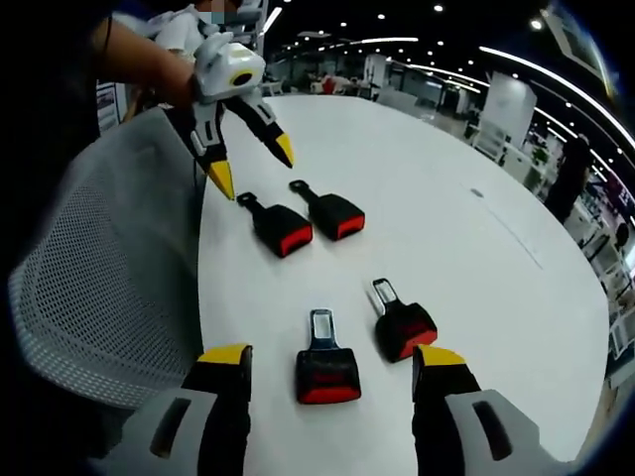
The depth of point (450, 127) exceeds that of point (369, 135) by 112.2 inches.
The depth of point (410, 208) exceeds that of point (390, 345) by 7.1 inches.
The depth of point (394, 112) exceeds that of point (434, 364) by 40.4 inches.
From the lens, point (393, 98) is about 51.4 inches away.
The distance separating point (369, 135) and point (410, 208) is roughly 16.5 inches.
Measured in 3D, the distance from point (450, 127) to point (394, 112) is 148.6 inches.
